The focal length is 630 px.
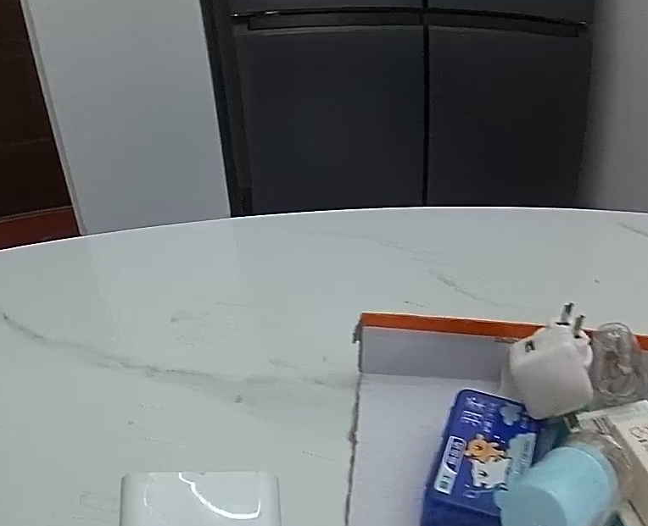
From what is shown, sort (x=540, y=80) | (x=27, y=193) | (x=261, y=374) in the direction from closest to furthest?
(x=261, y=374) < (x=540, y=80) < (x=27, y=193)

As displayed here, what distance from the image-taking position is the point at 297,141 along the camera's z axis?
1.381m

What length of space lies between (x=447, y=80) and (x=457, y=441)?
1139 mm

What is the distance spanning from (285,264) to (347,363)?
142 mm

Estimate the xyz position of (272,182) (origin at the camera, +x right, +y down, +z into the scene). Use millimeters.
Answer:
(-111, -182, 1426)

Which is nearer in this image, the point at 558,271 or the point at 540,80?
the point at 558,271

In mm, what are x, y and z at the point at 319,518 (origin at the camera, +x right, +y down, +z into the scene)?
(0, 139, 329)

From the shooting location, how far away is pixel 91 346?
0.465 meters

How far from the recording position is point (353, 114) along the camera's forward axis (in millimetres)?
1360

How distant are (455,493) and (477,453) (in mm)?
31

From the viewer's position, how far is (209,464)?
0.363 metres

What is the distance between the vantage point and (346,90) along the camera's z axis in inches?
52.35

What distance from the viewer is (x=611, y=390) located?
35.3 centimetres

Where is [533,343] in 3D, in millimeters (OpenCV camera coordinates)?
(118, 40, 343)

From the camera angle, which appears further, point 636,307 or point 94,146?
point 94,146

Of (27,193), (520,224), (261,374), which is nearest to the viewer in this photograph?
(261,374)

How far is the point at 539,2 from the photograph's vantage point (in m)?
1.270

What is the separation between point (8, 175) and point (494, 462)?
2.320 meters

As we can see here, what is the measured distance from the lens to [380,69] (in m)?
1.315

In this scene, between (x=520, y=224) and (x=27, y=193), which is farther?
(x=27, y=193)

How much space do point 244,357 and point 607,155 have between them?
1.275 m

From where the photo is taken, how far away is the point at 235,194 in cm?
143.8

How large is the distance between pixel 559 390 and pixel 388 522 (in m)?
0.120
